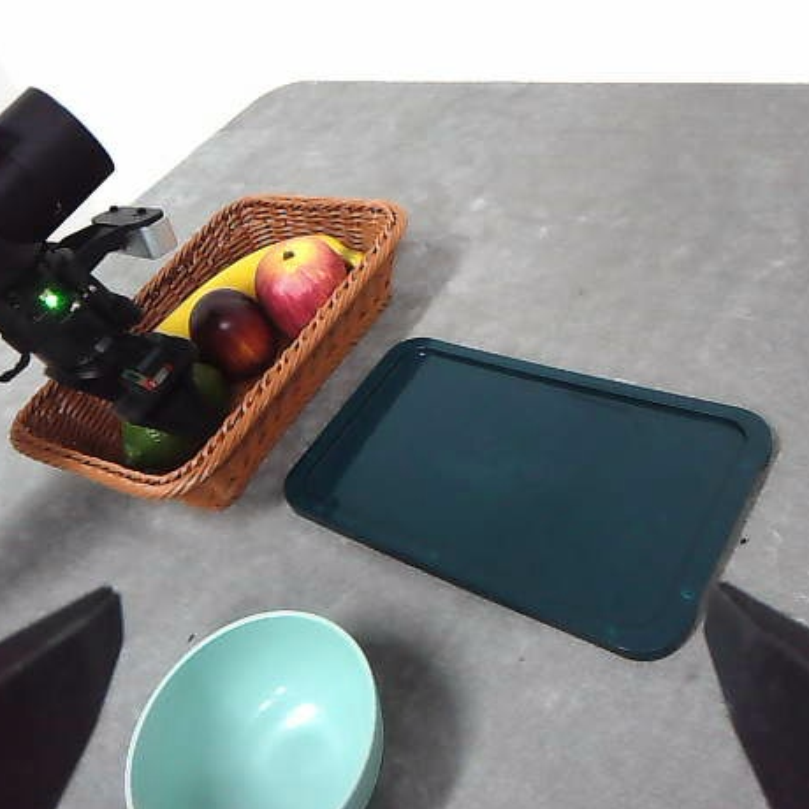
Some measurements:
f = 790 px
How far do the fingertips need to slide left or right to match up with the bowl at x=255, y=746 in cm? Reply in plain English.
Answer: Approximately 8.0 cm to the left.
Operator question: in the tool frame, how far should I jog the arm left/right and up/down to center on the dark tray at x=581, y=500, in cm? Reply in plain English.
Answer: You'd move 9.5 cm to the right and 13.4 cm down.
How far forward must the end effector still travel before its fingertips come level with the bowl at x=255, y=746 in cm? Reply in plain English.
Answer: Estimated 21.3 cm.
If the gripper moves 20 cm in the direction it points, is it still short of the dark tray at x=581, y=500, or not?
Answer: yep
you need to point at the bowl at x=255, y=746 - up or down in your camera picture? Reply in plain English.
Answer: Looks like down.
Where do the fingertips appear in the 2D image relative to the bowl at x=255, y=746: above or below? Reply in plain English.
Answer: In the 2D image, the fingertips are above the bowl at x=255, y=746.
